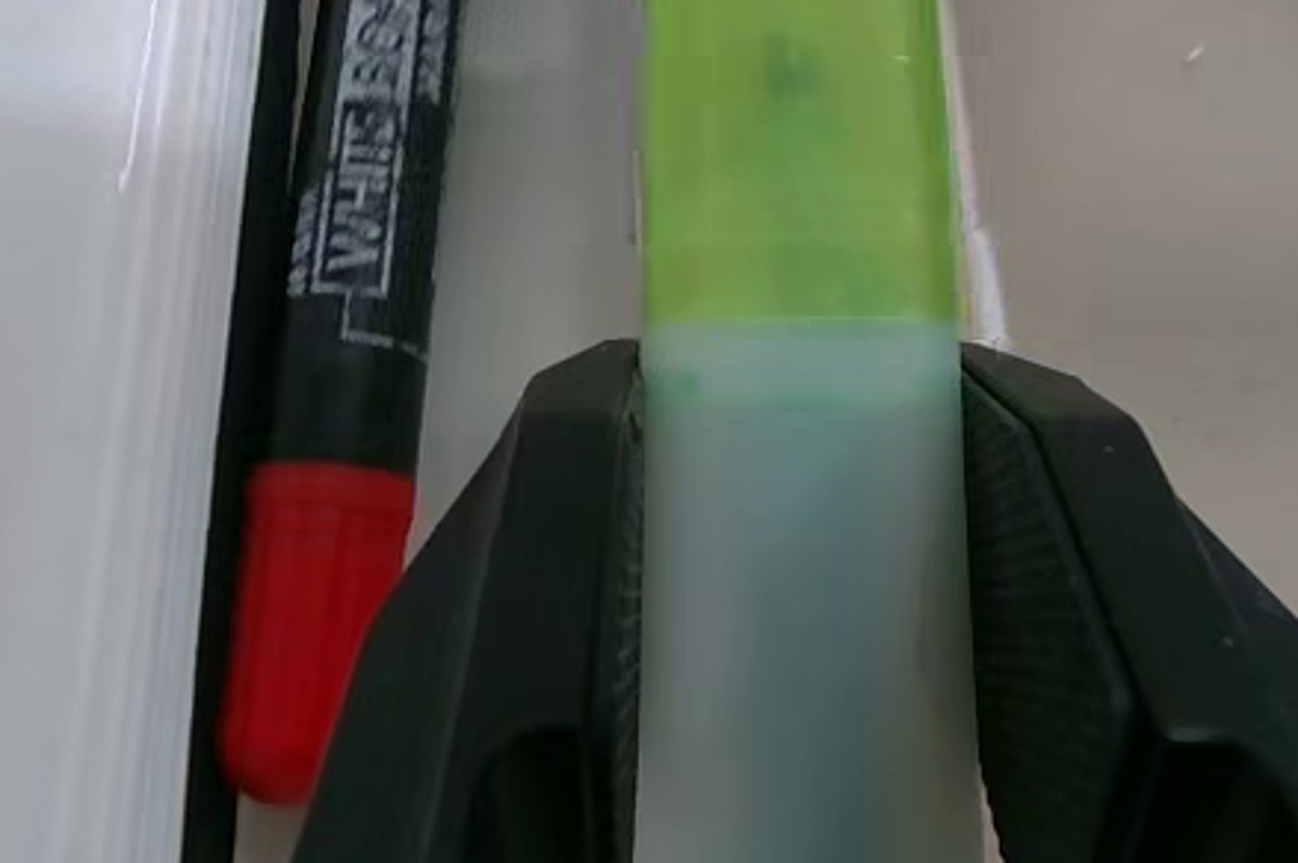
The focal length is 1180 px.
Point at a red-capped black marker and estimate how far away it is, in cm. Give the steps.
Location: (335, 486)
Edges: (289, 284), (429, 301)
Size in the image = sqrt((429 - 289)^2 + (301 - 284)^2) = 141 px
Real size ≈ 1.7 cm
Depth = focal length * real size / size in the image = 1180 * 1.7 / 141 = 14.2 cm
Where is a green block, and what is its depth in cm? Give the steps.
Location: (793, 113)
Edges: (643, 127), (944, 127)
Size in the image = 944 - 643 = 301 px
Real size ≈ 2.5 cm
Depth = focal length * real size / size in the image = 1180 * 2.5 / 301 = 9.8 cm
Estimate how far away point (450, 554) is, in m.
0.070
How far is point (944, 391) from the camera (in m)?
0.088
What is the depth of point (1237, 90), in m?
0.187
